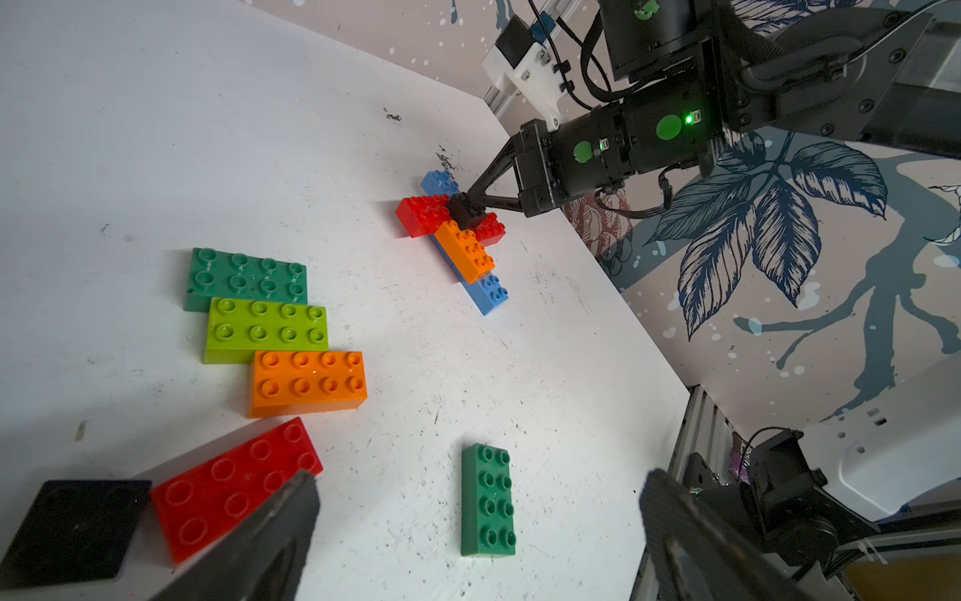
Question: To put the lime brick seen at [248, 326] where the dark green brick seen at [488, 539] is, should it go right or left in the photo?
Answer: Right.

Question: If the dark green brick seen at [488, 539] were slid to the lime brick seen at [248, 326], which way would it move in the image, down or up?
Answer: Up.

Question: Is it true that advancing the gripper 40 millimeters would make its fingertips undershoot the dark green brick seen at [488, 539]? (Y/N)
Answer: Y.

